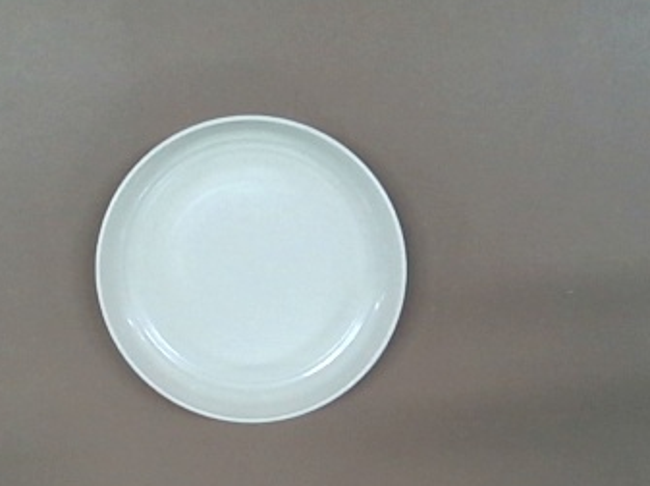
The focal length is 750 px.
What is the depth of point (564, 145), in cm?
47.6
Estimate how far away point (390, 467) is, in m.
0.538
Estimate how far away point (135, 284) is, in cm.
49.3
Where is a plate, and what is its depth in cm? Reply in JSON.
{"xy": [253, 247], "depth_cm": 49.2}
